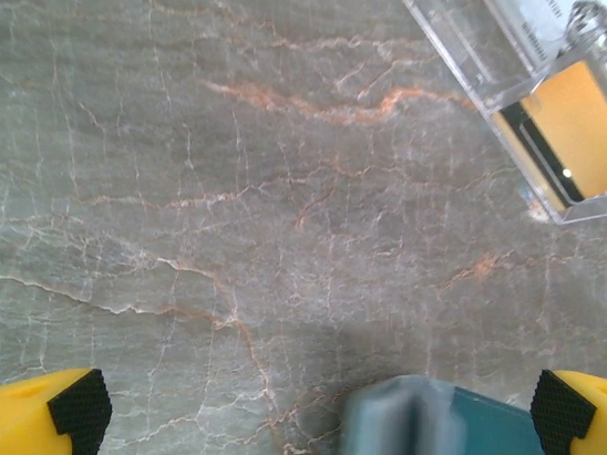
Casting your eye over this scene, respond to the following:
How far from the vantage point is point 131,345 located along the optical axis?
17.1 cm

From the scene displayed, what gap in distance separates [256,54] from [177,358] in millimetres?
139

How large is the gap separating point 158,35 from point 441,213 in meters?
0.169

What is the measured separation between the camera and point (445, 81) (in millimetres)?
256

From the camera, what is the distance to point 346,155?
22.1 centimetres

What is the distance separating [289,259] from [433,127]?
11.8 centimetres

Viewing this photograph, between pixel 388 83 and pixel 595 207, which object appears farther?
pixel 595 207

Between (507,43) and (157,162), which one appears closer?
(157,162)

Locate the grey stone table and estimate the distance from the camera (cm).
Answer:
[187,185], 18.5 cm

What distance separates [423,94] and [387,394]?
0.536ft

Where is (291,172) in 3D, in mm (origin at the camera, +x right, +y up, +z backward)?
(-5, 26, -207)

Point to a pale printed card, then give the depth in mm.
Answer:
(542, 13), 238 mm

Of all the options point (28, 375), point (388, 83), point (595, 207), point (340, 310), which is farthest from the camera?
point (595, 207)

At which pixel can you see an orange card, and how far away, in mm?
[584,130], 255 mm

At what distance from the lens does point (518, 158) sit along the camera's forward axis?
0.279 meters

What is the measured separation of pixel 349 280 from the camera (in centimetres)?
21.7

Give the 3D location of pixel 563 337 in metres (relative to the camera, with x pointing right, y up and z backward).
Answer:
(0.177, -0.075, -0.289)

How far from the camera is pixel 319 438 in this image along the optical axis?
0.204 metres

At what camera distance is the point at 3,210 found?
0.511 feet

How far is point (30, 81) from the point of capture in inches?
6.38
